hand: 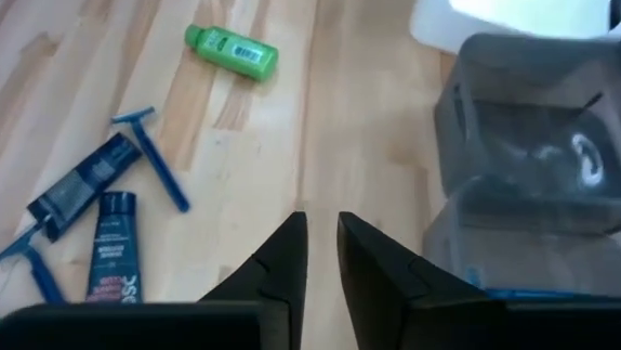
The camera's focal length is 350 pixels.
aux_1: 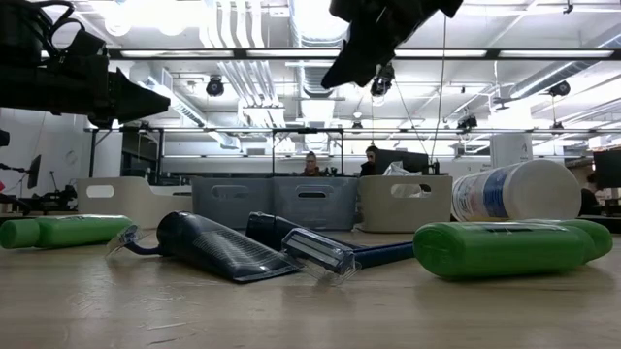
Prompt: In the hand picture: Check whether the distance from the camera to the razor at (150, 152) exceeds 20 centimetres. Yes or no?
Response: Yes.

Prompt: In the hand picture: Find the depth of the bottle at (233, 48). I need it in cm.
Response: 35.0 centimetres.

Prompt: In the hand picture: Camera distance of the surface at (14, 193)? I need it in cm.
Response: 29.7 centimetres.

